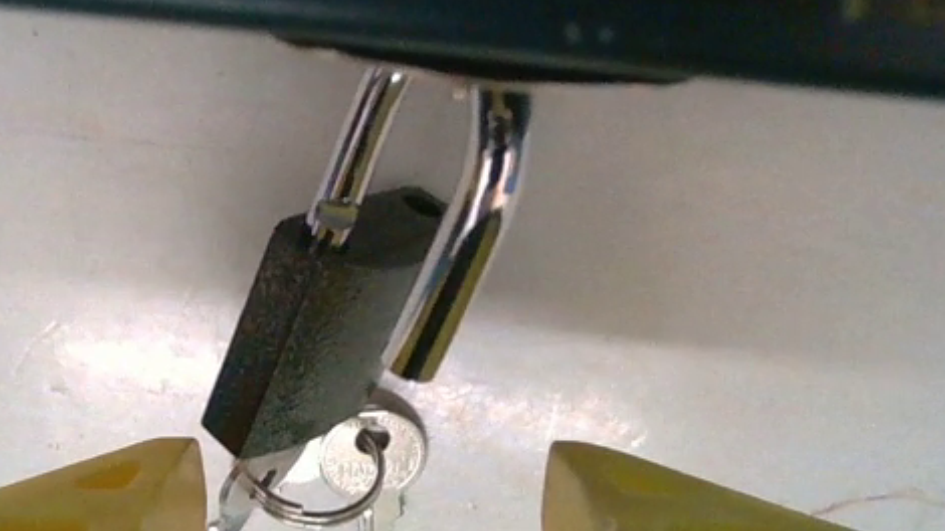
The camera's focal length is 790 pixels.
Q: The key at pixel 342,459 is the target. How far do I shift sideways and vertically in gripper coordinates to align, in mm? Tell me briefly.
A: It's 5 millimetres left and 20 millimetres down.
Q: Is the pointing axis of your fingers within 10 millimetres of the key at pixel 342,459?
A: nope
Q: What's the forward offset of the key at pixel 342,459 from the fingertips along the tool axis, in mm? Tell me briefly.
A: Roughly 24 millimetres.
